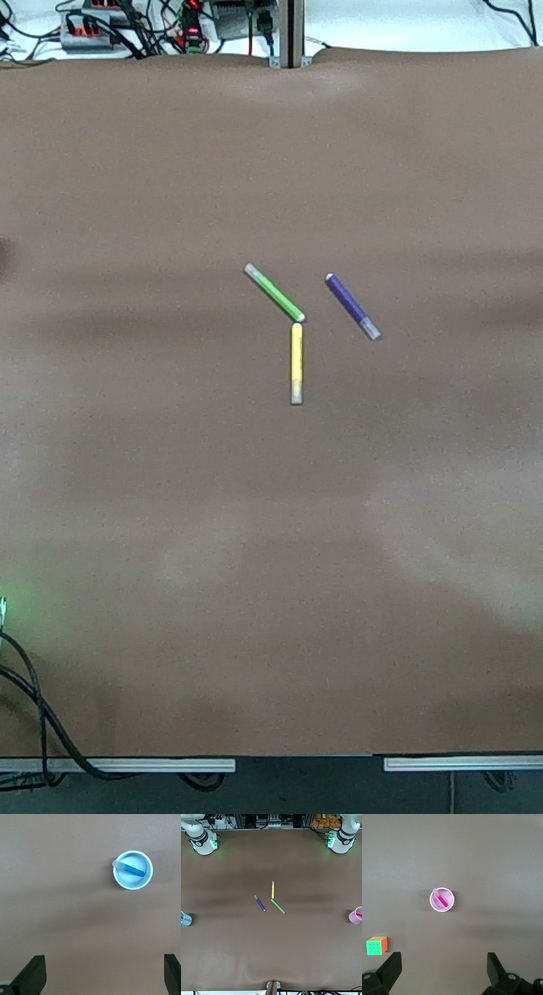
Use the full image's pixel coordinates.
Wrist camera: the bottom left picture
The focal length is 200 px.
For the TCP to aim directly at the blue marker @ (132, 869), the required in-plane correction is 5 centimetres to the right and 6 centimetres up.
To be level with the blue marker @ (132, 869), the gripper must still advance 37 centimetres.
